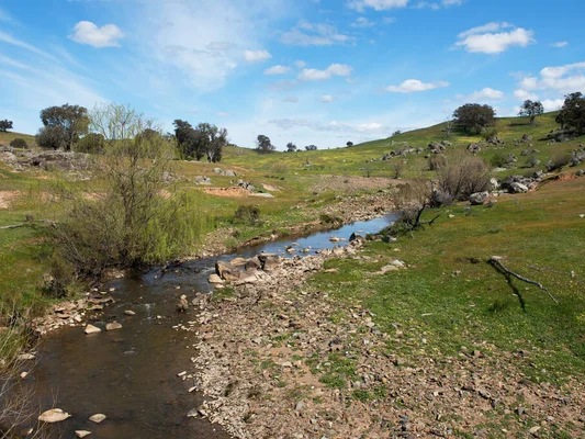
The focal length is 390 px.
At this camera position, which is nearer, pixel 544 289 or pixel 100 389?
pixel 100 389

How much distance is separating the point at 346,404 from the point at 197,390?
5.44 meters

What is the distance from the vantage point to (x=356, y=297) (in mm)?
20844

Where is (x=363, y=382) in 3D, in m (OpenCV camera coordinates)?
(2.44, 5.57, 13.28)

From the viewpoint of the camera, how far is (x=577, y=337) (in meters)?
14.3

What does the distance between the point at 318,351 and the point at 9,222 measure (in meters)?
27.7

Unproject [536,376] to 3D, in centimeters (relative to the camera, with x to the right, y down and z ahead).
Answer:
(790, 510, 1257)

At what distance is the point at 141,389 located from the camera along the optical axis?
1423 centimetres

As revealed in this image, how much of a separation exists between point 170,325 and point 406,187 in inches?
1246

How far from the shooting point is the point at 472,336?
15.6 m

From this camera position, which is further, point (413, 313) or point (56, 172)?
point (56, 172)

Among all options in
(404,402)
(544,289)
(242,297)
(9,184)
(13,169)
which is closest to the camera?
(404,402)

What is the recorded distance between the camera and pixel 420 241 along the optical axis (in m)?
31.2

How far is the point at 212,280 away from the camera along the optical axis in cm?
2624

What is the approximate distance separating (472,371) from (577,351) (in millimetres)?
3857

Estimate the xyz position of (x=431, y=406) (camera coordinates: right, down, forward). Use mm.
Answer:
(4227, 5673, 11770)

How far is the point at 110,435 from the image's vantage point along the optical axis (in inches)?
465

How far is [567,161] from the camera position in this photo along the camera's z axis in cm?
6567

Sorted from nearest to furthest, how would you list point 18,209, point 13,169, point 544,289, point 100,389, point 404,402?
point 404,402, point 100,389, point 544,289, point 18,209, point 13,169

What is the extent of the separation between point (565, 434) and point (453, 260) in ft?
50.3

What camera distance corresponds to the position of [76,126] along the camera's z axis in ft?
82.3

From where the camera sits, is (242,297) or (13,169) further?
(13,169)

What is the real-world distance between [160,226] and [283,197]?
137 ft
